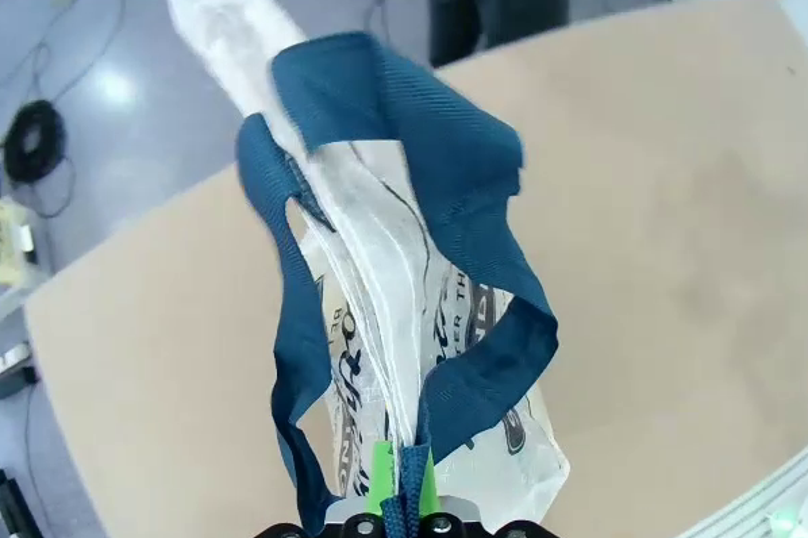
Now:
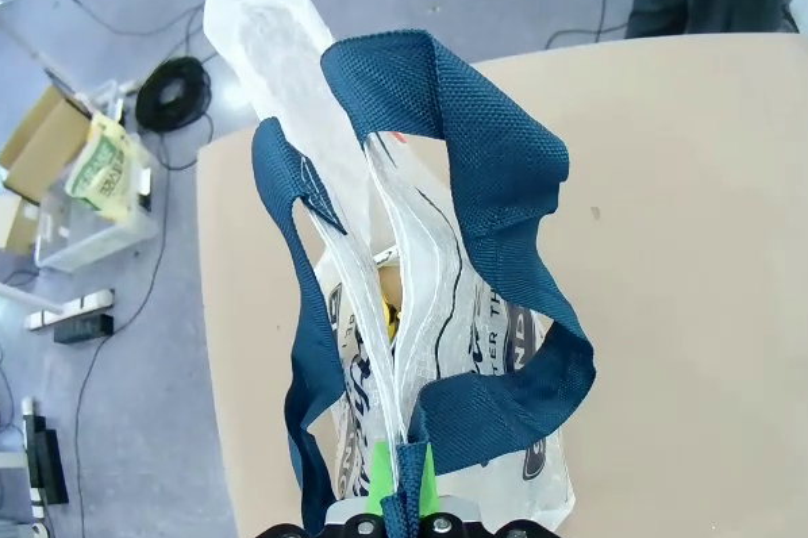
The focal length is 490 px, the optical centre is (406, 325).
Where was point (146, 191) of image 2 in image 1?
[30, 247]
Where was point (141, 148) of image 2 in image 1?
[15, 206]
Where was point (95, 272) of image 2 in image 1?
[8, 328]
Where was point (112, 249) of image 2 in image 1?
[16, 304]
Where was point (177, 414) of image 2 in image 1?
hidden
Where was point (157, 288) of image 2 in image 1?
hidden
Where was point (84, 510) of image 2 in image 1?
out of view
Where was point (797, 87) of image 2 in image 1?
[536, 119]
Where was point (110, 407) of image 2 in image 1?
[52, 448]
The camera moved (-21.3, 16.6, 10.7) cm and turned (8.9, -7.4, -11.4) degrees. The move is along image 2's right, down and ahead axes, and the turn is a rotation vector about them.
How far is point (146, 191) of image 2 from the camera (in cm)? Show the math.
In image 1: (30, 247)
Lens distortion: too large to triangulate
Depth ≈ 152.1 cm
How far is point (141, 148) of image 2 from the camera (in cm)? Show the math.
In image 1: (15, 206)
Lens distortion: too large to triangulate
Depth ≈ 152.6 cm
